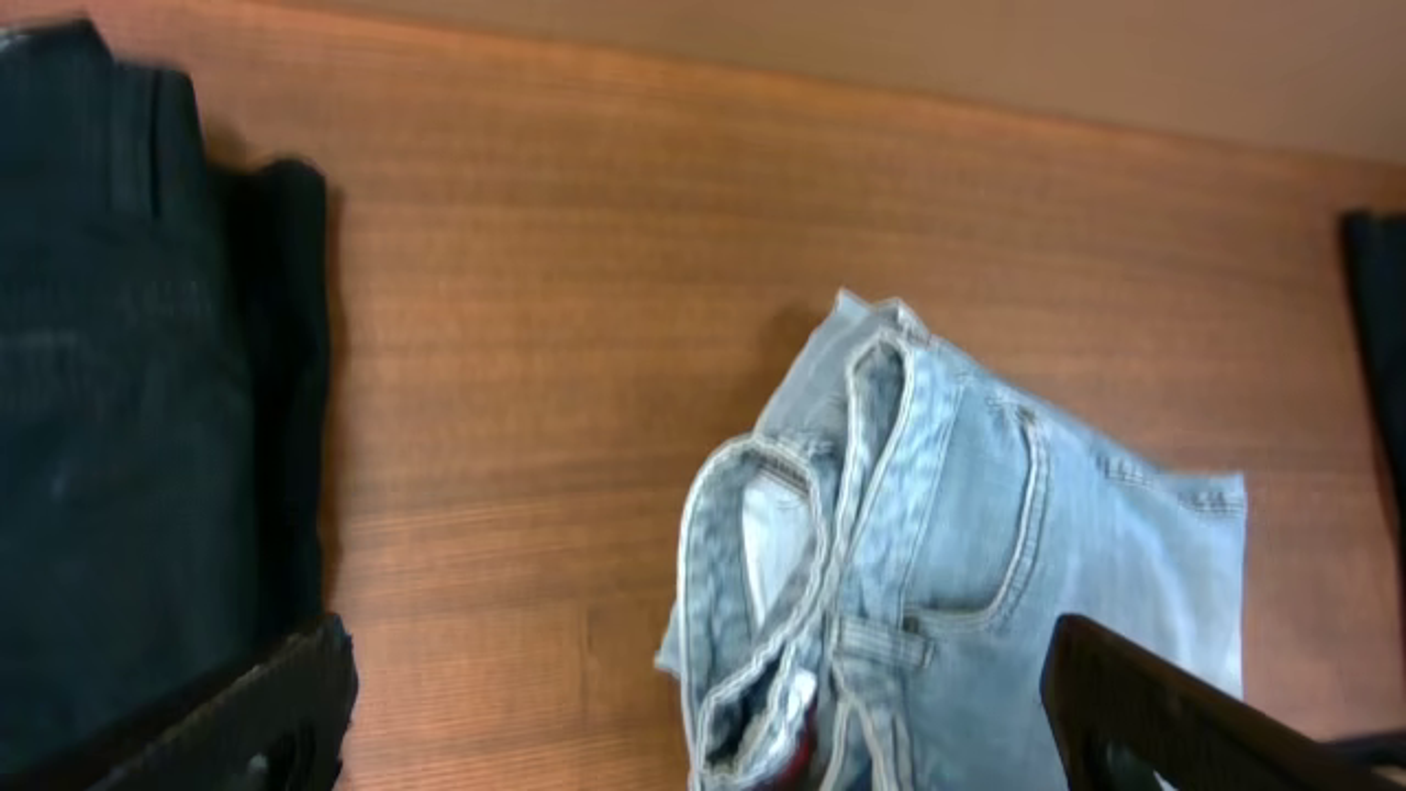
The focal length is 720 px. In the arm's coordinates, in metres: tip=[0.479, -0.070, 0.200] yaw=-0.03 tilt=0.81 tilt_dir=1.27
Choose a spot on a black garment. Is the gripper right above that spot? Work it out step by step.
Black garment: at (163, 315)
Going straight down, the gripper lands at: (558, 637)
Offset right in the picture ≈ -0.139 m
Offset up in the picture ≈ 0.097 m
Picture right, in the arm's axes = (cos(yaw), sin(yaw)) = (cos(-0.03), sin(-0.03)) = (1.000, -0.030)
Picture up, in the arm's axes = (-sin(yaw), cos(yaw)) = (0.030, 1.000)
Move = offset right × picture right + offset up × picture up = -0.139 × (1.000, -0.030) + 0.097 × (0.030, 1.000) = (-0.136, 0.101) m
Target = tip + move = (0.479, -0.070) + (-0.136, 0.101) = (0.343, 0.031) m
Length of the move = √((-0.136)² + 0.101²) = 0.169 m
Lined up (within 0.02 m)? 0.169 ≥ 0.02, so no
